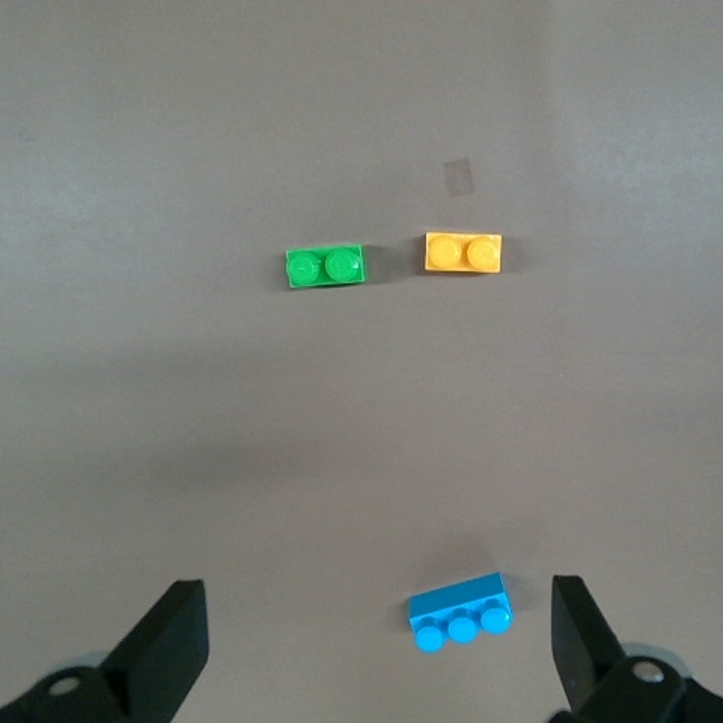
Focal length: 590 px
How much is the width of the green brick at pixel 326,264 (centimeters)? Best guess: 3.0 centimetres.
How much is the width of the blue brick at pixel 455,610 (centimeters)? Best guess: 5.7 centimetres.
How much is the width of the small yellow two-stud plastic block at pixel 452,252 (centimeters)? Best guess: 3.1 centimetres.
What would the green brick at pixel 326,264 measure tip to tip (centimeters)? 6.3 centimetres end to end.
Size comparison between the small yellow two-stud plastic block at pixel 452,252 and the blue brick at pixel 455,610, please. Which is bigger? I'd go with the blue brick.
